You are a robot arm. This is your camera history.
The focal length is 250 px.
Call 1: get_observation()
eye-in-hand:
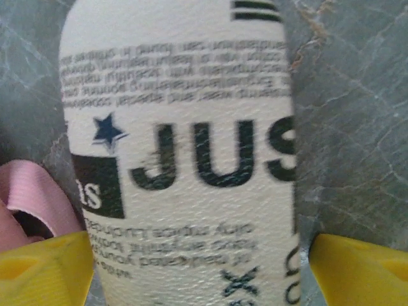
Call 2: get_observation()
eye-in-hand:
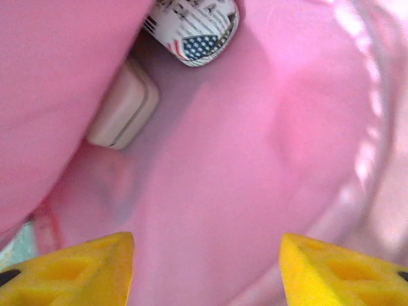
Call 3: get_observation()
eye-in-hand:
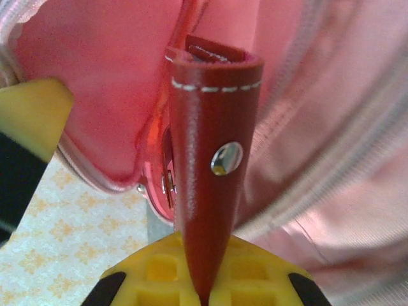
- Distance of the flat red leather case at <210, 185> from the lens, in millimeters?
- 52mm
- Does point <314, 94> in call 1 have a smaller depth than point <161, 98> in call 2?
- Yes
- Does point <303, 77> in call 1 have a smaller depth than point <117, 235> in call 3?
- Yes
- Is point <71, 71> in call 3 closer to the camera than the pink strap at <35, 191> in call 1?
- No
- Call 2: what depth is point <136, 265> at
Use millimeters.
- 198mm
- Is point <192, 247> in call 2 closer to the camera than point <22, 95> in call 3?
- No
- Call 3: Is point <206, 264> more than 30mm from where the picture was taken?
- Yes
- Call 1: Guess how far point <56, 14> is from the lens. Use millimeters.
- 96mm
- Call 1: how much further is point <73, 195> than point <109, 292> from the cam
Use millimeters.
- 45mm
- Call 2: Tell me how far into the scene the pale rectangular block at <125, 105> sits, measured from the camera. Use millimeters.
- 187mm
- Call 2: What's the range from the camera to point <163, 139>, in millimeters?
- 203mm
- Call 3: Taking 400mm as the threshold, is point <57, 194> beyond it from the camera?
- Yes
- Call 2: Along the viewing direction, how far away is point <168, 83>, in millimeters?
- 210mm
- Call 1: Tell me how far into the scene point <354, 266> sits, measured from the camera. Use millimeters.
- 70mm
